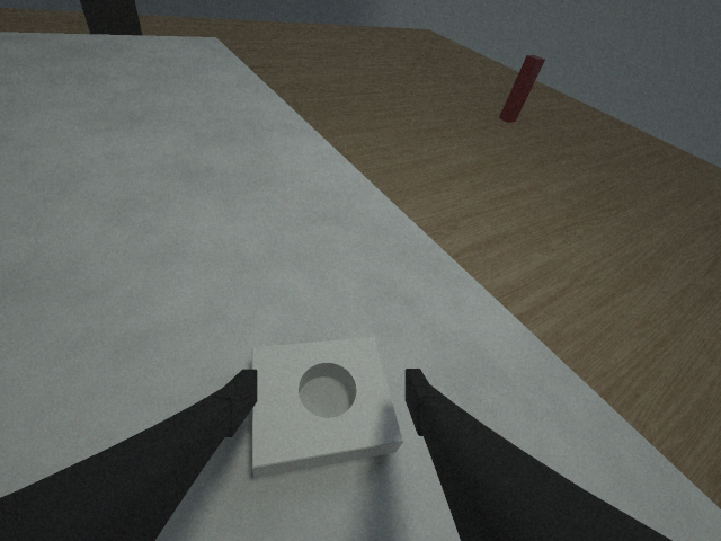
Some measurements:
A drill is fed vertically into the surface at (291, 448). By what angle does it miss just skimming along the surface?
About 90 deg.
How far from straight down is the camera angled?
About 45 deg.
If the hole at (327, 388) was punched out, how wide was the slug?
About 1.1 in.
